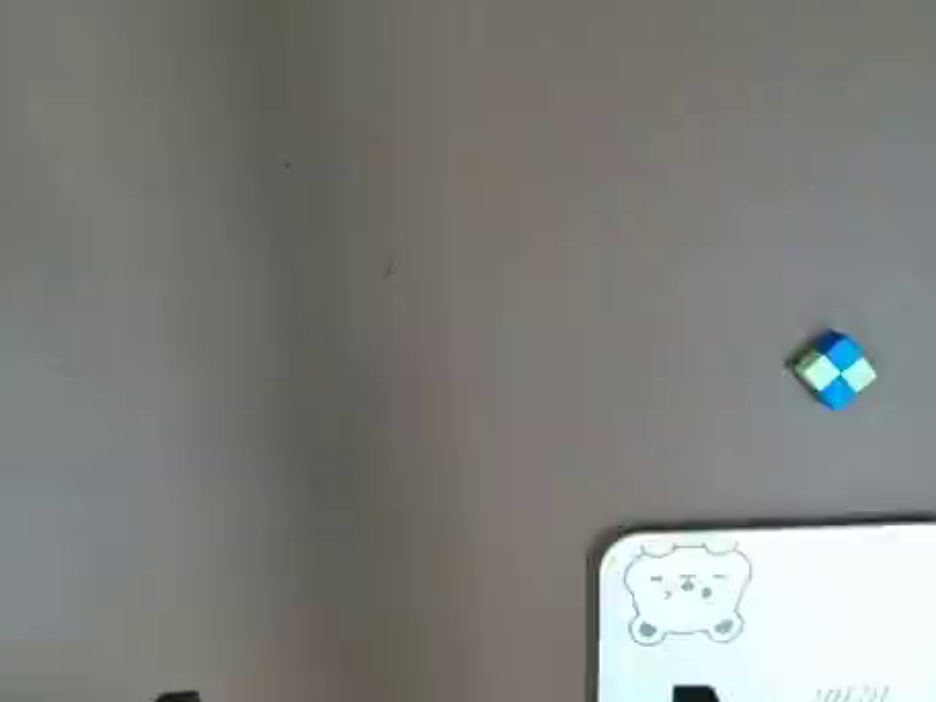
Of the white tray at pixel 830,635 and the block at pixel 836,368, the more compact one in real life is the block.
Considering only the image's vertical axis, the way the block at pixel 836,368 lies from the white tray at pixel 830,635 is up.
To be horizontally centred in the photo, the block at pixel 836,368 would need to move left.
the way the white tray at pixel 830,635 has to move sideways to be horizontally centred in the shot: left.
